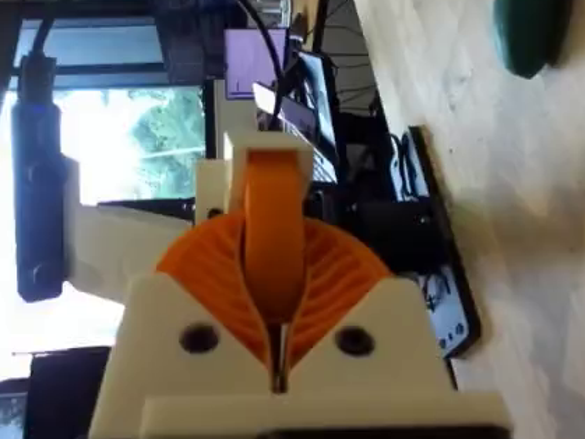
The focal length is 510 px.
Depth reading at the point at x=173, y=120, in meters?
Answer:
3.26 meters
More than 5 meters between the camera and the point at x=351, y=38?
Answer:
No
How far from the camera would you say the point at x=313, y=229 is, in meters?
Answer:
0.16 meters
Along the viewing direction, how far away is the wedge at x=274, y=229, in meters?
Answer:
0.15 meters
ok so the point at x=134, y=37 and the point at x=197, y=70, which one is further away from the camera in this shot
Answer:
The point at x=134, y=37
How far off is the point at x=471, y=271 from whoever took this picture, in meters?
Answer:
0.40 meters
